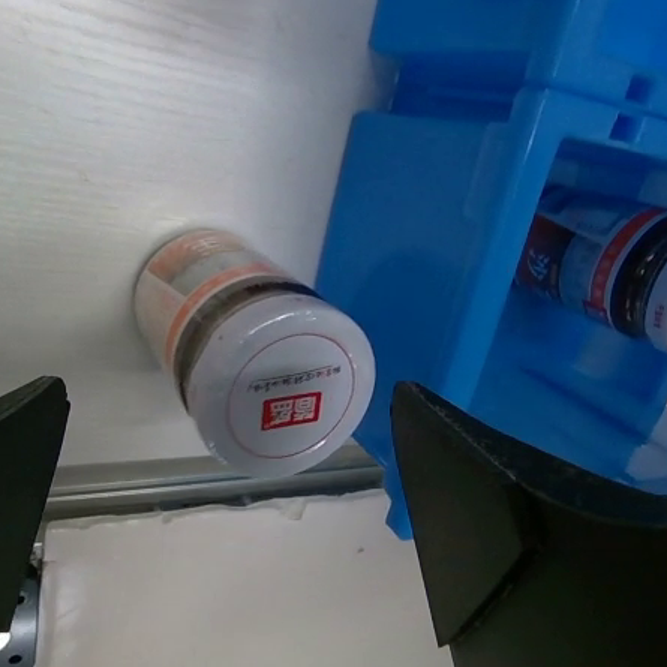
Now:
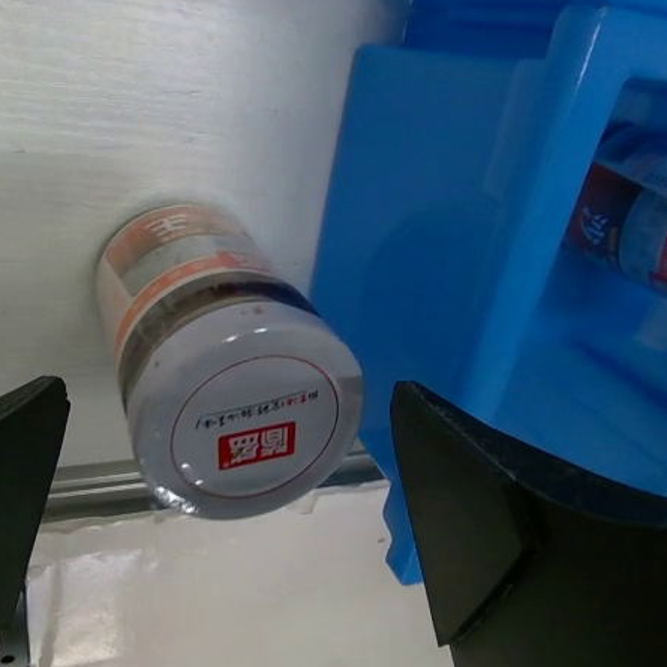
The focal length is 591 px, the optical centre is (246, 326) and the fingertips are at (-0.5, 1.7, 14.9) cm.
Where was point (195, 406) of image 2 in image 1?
[248, 373]
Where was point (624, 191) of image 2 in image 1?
[560, 236]
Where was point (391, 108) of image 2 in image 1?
[385, 160]
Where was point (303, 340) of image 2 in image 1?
[331, 323]
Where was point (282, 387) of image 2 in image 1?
[313, 361]
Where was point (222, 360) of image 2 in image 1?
[270, 335]
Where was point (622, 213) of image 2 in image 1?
[560, 254]
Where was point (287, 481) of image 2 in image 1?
[310, 446]
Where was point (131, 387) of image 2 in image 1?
[193, 361]
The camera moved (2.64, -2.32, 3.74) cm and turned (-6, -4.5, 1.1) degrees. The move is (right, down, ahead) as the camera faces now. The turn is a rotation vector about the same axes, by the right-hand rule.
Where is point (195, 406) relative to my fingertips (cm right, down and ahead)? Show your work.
Same point in image 1: (248, 373)
Lens distortion: small
Corrected for the turn = (248, 373) rotated by (6, 4.5, -1.1) degrees = (295, 311)
Disparity in x = 295 - 195 = 100 px
Pixels from centre = 295 - 246 = 49 px
Depth = (focal length * move right - pixels from centre * move ahead) / disparity = (591 * 2.64 - 49 * 3.74) / 100 = (1560.24 - 183.26) / 100 = 1376.98 / 100 = 13.8 cm
Right of the camera = (x - centre x) * depth / focal length = (195 - 246) * 13.8 / 591 = -1.2 cm
Down from the camera = (y - centre y) * depth / focal length = (406 - 326) * 13.8 / 591 = 1.9 cm
From the fingertips = (right, down, depth) - fingertips = (-1.2, 1.9, 13.8) - (-0.5, 1.7, 14.9) = (-0.7, 0.2, -1.1) cm
Would closing now pinch that exact spot? yes
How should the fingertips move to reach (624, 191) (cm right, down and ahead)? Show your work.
Same point in image 1: (560, 236)
Lens distortion: small
Corrected for the turn = (560, 236) rotated by (6, 4.5, -1.1) degrees = (628, 158)
Disparity in y = 158 - 191 = -33 px
Pixels from centre = 158 - 326 = -168 px
Depth = (focal length * move down - pixels from centre * move ahead) / disparity = (591 * (-2.32) - (-168) * 3.74) / (-33) = (-1371.12 - (-628.32)) / (-33) = -742.8 / (-33) = 22.5 cm
Right of the camera ≈ 14.6 cm
Down from the camera ≈ -5.2 cm
From the fingertips = (right, down, depth) - fingertips = (14.6, -5.2, 22.5) - (-0.5, 1.7, 14.9) = (15.1, -6.9, 7.6) cm
Would closing now pinch that exact spot? no
